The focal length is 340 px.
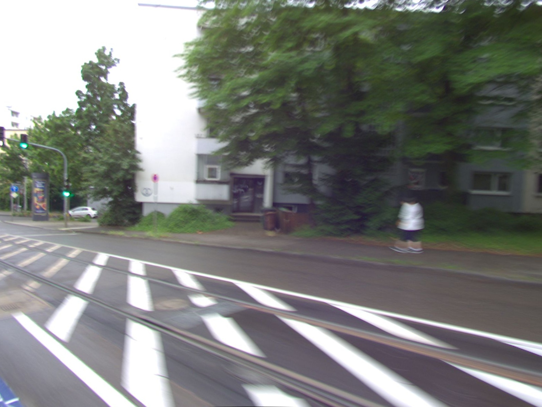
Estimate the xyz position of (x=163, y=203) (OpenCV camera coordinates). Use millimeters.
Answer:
(-7082, -11, 21929)

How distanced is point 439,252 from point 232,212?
14.0 meters

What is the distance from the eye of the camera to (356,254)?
9.35 meters

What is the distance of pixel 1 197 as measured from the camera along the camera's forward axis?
1811 inches

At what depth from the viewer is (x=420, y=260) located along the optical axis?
8265mm

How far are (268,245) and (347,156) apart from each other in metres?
4.32

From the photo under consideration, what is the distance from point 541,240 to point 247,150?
1005 cm

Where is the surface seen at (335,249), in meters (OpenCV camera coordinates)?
(1.95, 1.36, 10.36)

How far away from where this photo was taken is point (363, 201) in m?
12.5

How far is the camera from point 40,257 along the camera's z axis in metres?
9.57

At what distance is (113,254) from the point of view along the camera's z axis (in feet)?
32.4

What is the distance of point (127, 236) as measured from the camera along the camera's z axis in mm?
16862

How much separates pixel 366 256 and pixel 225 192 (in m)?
13.2

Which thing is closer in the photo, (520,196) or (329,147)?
(329,147)

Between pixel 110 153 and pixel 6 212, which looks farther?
pixel 6 212

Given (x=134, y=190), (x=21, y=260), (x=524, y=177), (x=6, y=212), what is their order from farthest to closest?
(x=6, y=212), (x=524, y=177), (x=134, y=190), (x=21, y=260)

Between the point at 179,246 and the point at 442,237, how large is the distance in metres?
9.11

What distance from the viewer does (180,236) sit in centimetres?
1539

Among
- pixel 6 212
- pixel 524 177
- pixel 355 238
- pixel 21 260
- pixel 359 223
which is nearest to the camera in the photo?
pixel 21 260

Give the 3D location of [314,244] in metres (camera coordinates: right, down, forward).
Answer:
(1.48, 1.35, 11.54)

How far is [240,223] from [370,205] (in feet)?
30.4

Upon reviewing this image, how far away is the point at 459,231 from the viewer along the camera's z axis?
12262 millimetres
